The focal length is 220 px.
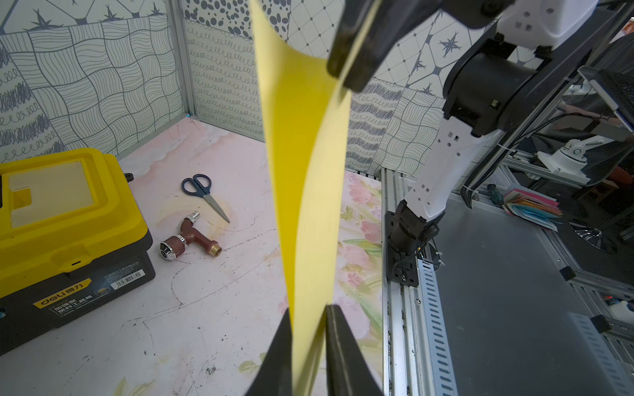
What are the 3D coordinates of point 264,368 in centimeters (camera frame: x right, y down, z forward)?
(-1.4, 4.8, 6.5)

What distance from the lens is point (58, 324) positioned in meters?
0.323

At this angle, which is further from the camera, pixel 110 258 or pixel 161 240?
pixel 161 240

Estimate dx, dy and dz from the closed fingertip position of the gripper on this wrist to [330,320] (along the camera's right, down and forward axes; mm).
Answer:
(6, -5, -11)

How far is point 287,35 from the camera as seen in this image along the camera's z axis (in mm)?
625

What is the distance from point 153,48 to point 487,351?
3.466 feet

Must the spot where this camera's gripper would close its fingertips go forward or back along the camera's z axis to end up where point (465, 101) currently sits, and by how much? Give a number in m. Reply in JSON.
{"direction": "forward", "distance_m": 0.190}

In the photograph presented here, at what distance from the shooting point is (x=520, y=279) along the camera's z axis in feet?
1.873

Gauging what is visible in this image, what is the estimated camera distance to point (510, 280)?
56.2 centimetres

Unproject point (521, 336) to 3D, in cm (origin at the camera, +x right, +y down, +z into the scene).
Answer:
(43.8, 28.3, 46.7)

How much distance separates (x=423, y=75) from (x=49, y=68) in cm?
83.1

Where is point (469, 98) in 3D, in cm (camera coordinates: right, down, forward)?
(19.8, -11.1, 28.0)

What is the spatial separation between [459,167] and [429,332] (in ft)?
1.008

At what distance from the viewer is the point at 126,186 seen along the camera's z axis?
0.332 m

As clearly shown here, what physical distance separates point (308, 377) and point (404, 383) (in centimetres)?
40.9

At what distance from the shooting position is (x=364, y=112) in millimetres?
707

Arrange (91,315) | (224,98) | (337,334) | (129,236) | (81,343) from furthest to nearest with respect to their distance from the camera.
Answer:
1. (224,98)
2. (91,315)
3. (81,343)
4. (129,236)
5. (337,334)

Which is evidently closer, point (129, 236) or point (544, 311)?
point (129, 236)

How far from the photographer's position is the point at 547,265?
24.69 inches

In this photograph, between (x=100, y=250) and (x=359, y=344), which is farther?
(x=359, y=344)

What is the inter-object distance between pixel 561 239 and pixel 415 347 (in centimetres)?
69.6

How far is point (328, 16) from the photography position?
576 millimetres

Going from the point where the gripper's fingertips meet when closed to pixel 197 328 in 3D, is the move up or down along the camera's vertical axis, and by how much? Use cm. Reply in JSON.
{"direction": "down", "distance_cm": 15.9}

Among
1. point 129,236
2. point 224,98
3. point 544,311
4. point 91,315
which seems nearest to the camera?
point 129,236

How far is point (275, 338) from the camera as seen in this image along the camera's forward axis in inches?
2.96

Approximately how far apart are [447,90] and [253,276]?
0.439 metres

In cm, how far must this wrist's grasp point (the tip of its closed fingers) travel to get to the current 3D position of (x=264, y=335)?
34.5
